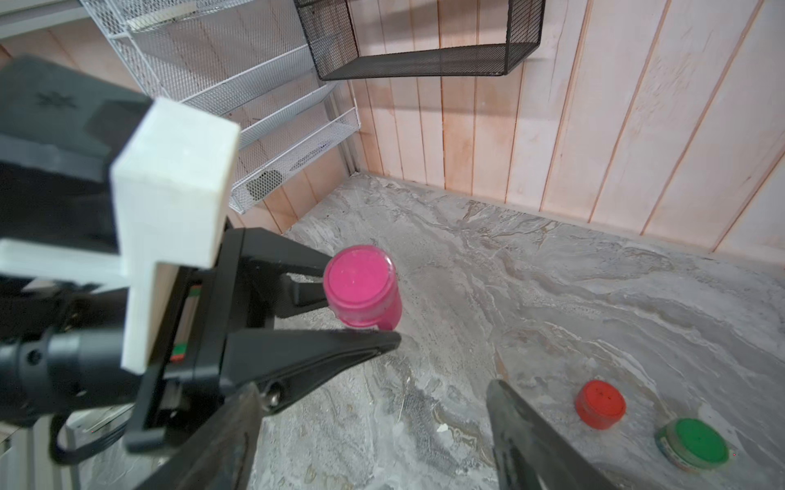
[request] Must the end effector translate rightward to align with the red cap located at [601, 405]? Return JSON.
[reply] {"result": true}
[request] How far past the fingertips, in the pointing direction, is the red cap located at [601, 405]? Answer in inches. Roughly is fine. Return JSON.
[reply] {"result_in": 4}
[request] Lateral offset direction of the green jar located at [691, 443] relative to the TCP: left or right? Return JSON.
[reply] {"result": "right"}
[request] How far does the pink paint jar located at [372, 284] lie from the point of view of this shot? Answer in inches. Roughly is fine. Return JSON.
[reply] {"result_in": 5}
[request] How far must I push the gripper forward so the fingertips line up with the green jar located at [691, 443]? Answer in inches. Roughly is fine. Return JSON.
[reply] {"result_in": 3}
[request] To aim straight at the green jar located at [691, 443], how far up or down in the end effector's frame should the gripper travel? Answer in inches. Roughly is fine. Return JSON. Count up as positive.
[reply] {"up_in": -6}
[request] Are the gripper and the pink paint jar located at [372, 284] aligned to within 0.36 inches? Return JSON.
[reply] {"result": false}
